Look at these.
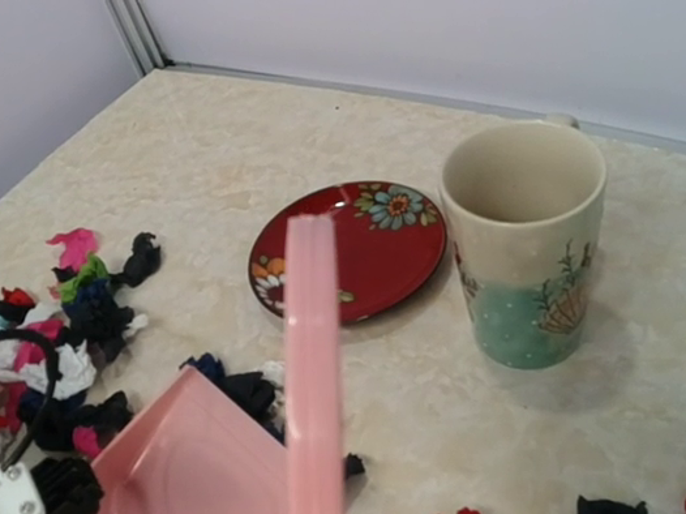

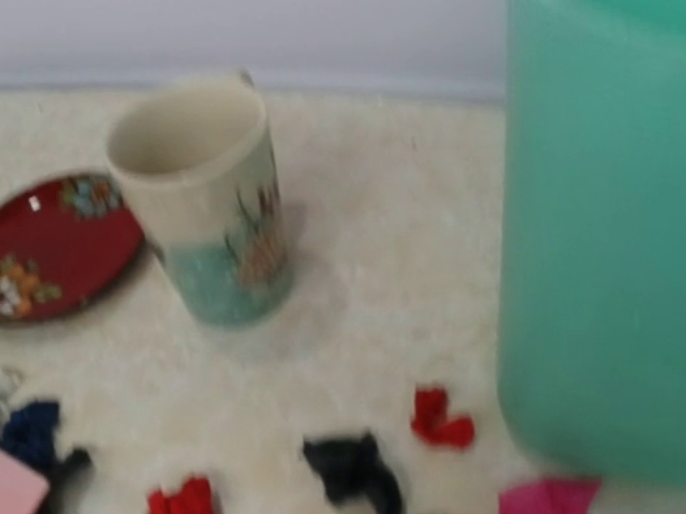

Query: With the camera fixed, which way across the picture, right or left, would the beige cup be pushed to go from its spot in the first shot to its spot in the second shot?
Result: Left
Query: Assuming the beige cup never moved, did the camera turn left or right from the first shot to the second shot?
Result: Right
